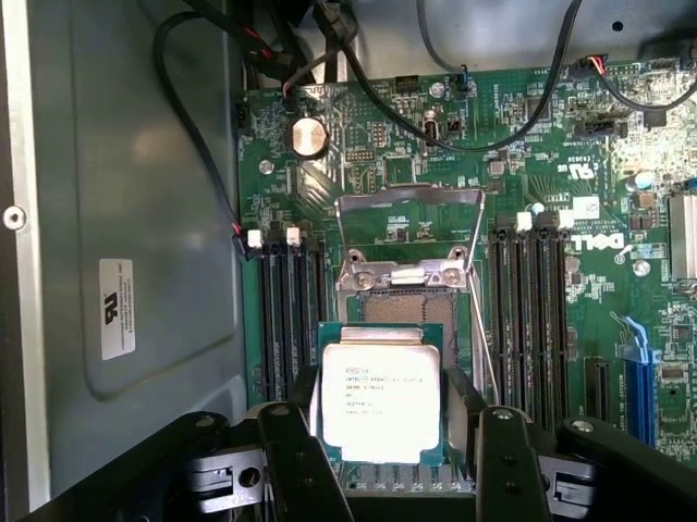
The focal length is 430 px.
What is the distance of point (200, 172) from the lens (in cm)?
19.7

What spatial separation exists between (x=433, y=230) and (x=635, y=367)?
0.401 feet

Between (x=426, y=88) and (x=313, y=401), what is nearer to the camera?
(x=313, y=401)

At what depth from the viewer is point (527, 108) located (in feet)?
0.733

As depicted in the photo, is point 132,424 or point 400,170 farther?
point 400,170

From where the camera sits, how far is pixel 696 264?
0.688 ft

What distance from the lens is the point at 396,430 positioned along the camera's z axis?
0.141 metres

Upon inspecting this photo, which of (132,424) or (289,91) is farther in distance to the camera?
(289,91)

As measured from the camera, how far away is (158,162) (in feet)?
0.522

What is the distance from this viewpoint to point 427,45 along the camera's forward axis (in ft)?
0.775

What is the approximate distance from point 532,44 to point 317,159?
137mm

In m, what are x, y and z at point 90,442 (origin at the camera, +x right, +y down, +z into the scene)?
(-0.072, 0.049, 0.118)

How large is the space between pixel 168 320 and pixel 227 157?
10.4 cm

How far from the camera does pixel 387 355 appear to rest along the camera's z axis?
14.4 centimetres

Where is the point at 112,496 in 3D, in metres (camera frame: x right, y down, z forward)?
(-0.041, 0.040, 0.074)

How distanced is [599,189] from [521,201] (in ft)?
0.132

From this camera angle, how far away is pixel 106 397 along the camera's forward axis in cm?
12.5

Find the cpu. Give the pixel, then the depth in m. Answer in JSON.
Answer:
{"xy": [380, 393], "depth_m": 0.142}
